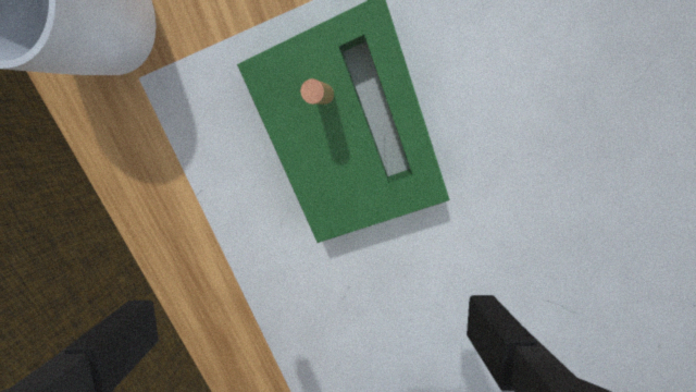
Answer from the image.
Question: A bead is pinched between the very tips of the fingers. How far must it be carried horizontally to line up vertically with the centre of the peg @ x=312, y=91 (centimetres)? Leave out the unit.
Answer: 6.7

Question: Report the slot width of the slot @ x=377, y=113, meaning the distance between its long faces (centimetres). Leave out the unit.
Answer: 1.2

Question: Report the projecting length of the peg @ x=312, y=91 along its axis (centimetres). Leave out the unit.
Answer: 2.4

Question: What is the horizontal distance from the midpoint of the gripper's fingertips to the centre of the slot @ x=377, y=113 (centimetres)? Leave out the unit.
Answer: 6.1

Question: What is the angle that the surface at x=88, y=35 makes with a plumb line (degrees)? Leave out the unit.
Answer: 1

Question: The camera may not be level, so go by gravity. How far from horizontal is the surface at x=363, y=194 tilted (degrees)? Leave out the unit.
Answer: 0

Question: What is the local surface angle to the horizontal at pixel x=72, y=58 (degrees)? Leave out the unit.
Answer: 89

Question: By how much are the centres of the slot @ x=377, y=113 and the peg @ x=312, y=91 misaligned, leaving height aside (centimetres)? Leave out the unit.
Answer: 2.5

